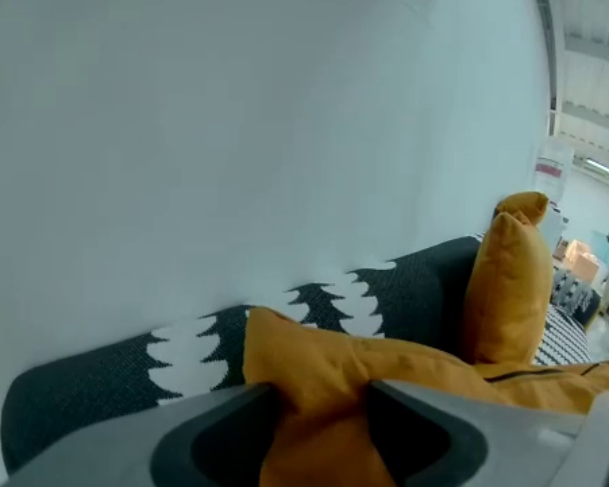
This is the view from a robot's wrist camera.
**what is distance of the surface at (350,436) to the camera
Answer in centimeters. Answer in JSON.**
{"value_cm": 6.8}

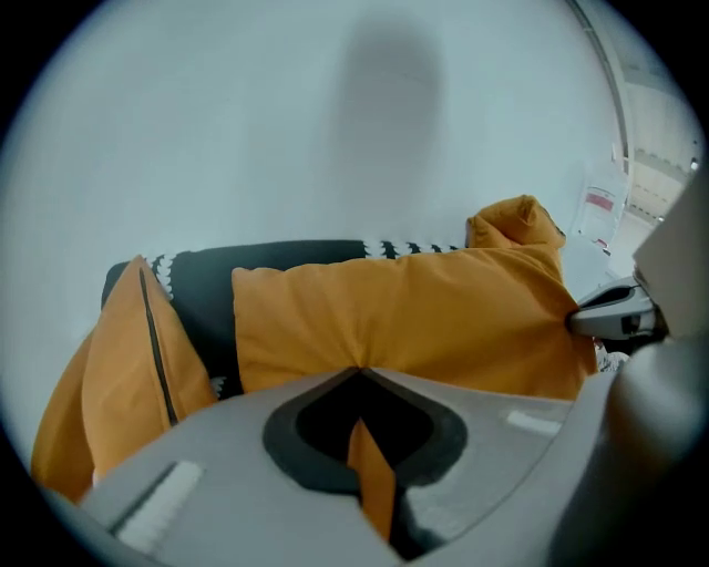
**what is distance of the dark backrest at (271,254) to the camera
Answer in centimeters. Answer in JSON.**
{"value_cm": 31.0}

